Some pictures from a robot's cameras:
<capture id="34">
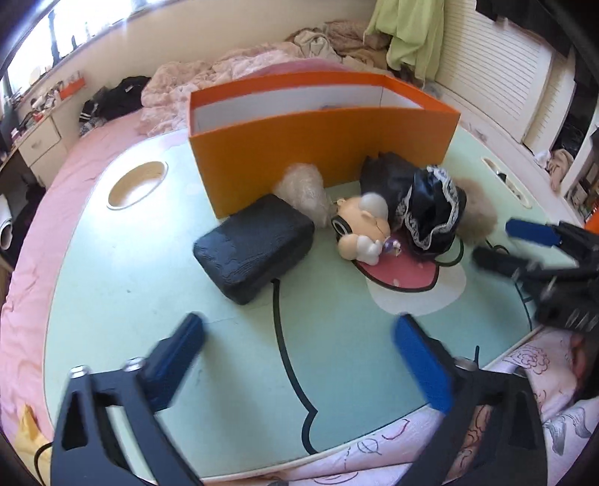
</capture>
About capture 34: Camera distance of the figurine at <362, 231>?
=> Around 12.5 cm.
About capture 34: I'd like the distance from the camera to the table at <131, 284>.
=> The depth is 13.0 cm.
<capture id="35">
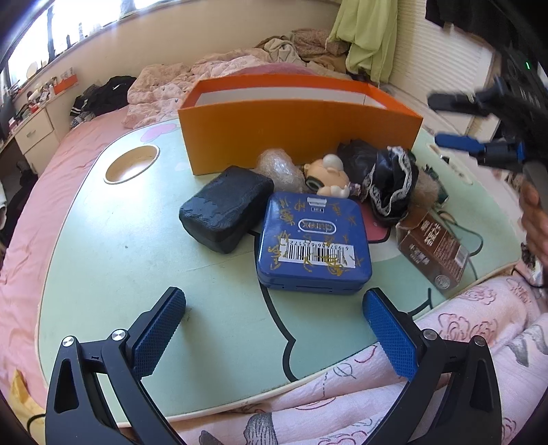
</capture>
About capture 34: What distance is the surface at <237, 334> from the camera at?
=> Estimated at 11.4 cm.
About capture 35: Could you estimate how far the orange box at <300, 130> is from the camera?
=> It's about 16.3 cm away.
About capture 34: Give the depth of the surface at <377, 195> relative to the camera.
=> Depth: 13.2 cm.
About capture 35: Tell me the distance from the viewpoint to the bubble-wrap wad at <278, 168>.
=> 14.1 cm, roughly.
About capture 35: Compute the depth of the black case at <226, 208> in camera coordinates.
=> Roughly 12.3 cm.
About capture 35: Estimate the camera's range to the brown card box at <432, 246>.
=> It's roughly 11.5 cm from the lens.
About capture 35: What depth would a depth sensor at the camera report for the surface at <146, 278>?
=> Approximately 12.3 cm.
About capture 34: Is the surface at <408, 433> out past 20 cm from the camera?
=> no
